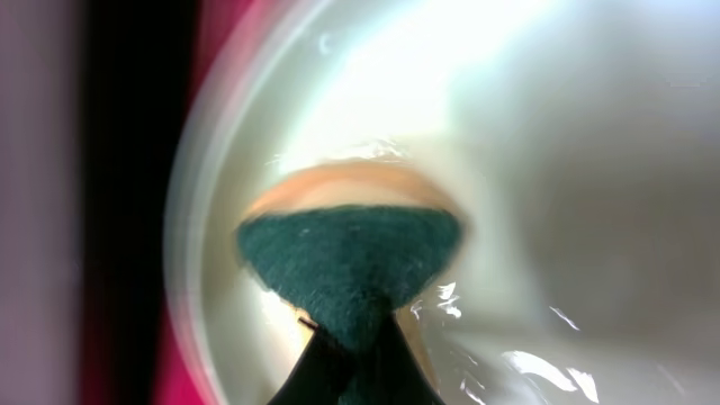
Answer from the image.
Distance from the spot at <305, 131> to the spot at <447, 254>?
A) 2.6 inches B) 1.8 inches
B
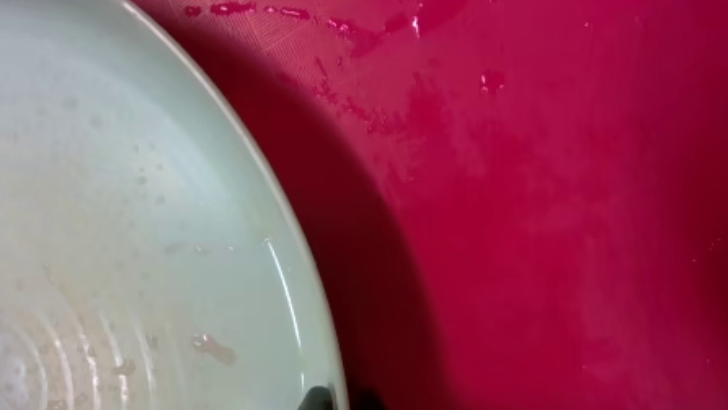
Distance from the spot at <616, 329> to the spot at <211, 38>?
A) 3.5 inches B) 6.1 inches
A
